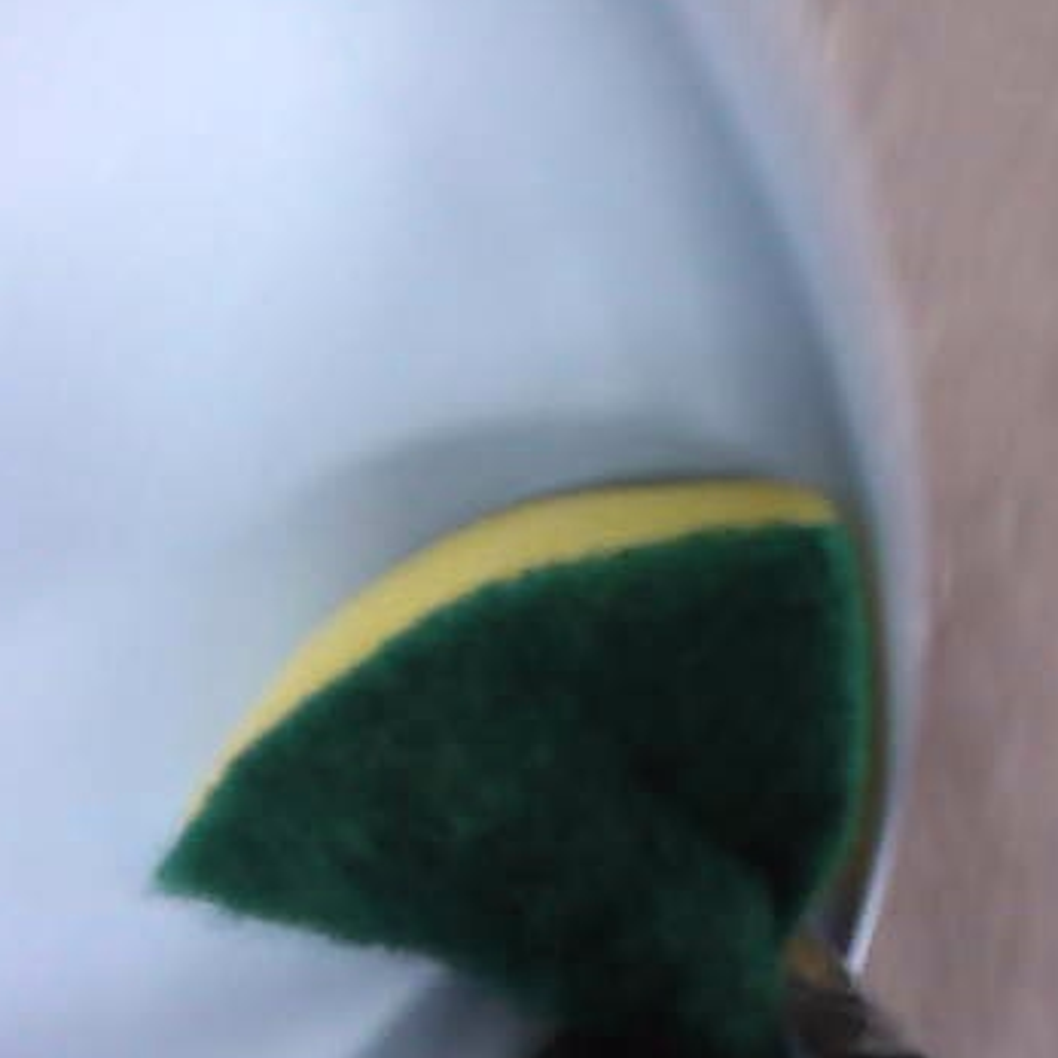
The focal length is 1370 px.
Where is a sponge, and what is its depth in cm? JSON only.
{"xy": [562, 757], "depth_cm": 12.1}
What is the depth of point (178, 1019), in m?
0.172
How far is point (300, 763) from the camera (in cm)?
12.6
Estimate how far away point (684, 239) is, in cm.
17.6
